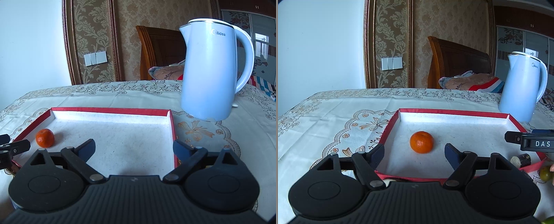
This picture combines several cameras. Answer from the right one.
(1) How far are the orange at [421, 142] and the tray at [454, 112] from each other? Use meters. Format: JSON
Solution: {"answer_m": 0.142}
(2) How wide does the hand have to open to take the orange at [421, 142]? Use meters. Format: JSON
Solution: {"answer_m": 0.043}
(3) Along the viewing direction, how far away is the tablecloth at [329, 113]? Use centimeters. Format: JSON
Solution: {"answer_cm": 36.0}
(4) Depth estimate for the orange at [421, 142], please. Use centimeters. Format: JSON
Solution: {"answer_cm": 21.5}
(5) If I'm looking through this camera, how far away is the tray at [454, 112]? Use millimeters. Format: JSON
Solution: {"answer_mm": 314}
